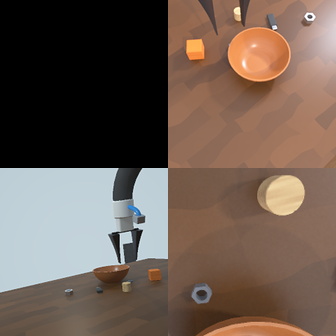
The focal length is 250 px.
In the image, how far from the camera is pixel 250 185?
0.209 metres

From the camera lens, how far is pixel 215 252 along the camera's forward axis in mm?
217

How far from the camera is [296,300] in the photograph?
0.246 metres

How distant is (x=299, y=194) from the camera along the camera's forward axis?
0.192 meters

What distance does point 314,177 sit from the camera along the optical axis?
217 mm

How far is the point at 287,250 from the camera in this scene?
23.0 cm
